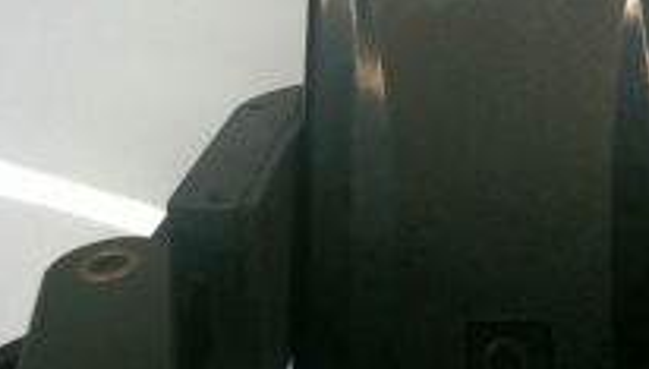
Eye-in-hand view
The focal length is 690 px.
Question: Given the point at (486, 310) and the point at (51, 203), return the one closer to the camera.
Answer: point at (486, 310)

Question: At what distance from the camera does the point at (332, 234) appear (millimeters)? A rough figure will do. Number only.
Answer: 82

Question: The point at (105, 130) is how far from the camera (millimeters)? A rough figure will do. Number only.
Answer: 163

Question: Is the point at (474, 67) nearer to the camera than the point at (143, 86), or the other way round?
Answer: point at (474, 67)

Question: Please report the distance between the lens and the point at (631, 247). Measure in millimeters. A rough figure will do. Number only.
Answer: 75

Question: Could you tell me how far apart the point at (105, 130) and the point at (332, 234) really are (millimeters)? A rough figure will do. Number only.
Answer: 97

Question: How much is the distance from the point at (631, 247) to the point at (474, 67) (millimeters)? A rough figure will do. Number only.
Answer: 29

